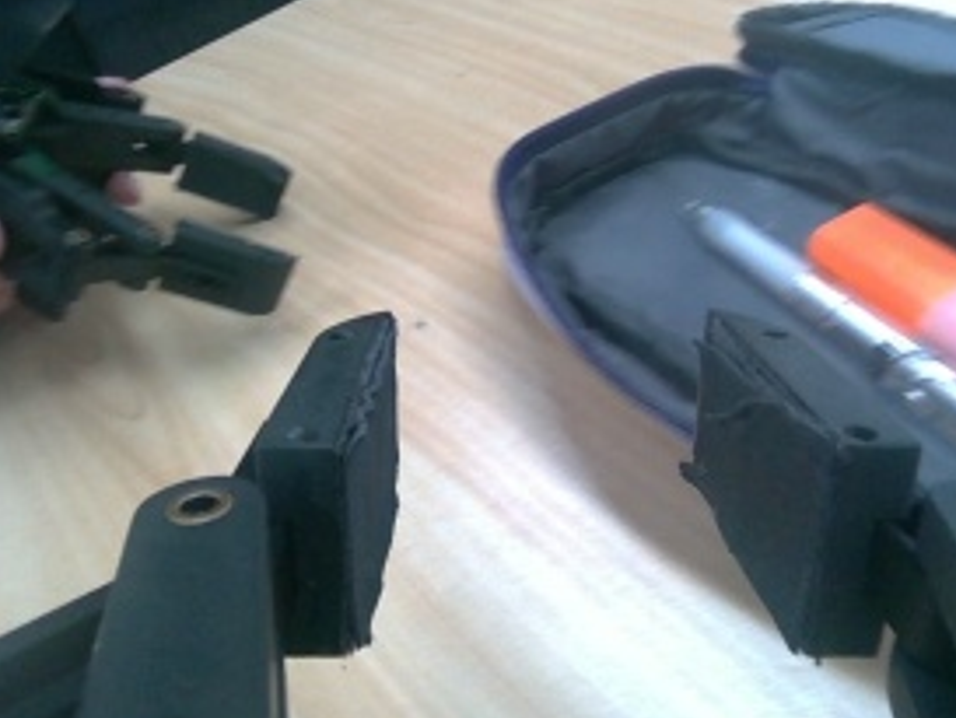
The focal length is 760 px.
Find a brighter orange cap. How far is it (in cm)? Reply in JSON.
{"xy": [877, 253], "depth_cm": 20.7}
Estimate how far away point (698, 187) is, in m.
0.261
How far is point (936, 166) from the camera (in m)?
0.233
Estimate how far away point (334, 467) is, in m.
0.071
